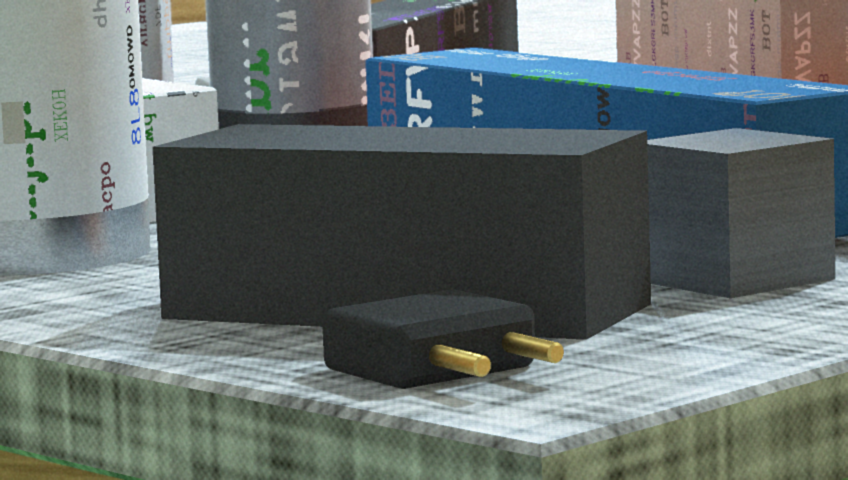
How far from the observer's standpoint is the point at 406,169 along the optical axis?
0.632 metres

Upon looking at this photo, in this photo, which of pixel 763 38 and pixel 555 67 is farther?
pixel 763 38

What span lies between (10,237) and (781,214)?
208 millimetres

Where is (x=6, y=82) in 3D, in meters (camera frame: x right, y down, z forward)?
(-0.111, -0.042, 0.727)

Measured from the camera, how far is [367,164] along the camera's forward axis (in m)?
0.636

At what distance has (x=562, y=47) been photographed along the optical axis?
1342mm

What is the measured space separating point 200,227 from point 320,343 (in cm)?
4.9

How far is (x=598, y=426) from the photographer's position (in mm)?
535

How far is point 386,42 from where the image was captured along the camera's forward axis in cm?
103.7

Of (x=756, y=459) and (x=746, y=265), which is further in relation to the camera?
(x=746, y=265)

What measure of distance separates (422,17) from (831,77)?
0.185m

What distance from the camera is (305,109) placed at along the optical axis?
93.8 cm

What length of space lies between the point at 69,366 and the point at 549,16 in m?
0.933

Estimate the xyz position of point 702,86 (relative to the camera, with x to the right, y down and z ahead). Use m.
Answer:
(0.076, -0.042, 0.750)

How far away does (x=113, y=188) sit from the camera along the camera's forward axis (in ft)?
2.445

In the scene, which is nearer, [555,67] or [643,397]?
[643,397]

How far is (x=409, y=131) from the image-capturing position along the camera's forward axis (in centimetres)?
67.0
